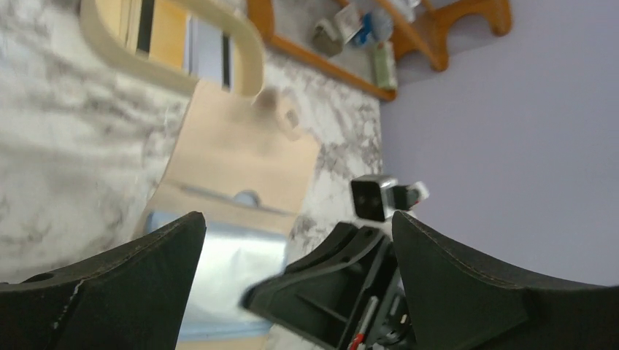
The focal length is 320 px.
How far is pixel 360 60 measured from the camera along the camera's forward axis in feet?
2.409

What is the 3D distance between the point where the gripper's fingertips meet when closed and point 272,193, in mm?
70

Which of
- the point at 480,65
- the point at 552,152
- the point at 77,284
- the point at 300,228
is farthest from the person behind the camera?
the point at 480,65

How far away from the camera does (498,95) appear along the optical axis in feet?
2.288

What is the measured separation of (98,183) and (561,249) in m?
0.760

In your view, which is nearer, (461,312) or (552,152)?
(461,312)

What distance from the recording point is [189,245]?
12.8 centimetres

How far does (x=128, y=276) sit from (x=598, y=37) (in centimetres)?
85.1

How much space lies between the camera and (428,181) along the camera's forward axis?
2.510 ft

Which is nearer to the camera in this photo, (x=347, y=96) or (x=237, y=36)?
(x=237, y=36)

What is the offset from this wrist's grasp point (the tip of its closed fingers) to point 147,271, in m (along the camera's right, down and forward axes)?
(-0.043, 0.009, -0.054)

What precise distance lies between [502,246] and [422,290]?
2.203 feet

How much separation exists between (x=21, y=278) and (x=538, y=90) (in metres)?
0.846

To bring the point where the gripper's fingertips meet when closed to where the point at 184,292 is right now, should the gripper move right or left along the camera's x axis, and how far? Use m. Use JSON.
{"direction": "left", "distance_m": 0.043}

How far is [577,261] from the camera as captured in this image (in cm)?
59.1

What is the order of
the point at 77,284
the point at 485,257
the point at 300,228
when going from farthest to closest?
the point at 300,228
the point at 485,257
the point at 77,284

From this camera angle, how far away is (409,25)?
553 mm

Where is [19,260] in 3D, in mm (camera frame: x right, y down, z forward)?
(-211, 59, 224)

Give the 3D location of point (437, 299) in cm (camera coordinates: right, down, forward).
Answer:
(3.8, 3.7, 9.6)

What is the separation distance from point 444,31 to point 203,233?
79.7cm

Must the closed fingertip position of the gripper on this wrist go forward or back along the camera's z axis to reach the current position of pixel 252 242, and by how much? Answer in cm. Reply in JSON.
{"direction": "forward", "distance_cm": 5.4}

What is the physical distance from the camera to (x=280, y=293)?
21.1 cm

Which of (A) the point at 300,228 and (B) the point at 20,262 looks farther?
(A) the point at 300,228

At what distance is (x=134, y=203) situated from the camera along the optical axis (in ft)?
0.965

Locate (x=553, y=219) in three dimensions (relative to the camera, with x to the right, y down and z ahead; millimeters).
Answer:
(477, 81, 618)

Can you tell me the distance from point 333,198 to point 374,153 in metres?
0.236

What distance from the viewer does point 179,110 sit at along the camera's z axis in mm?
343
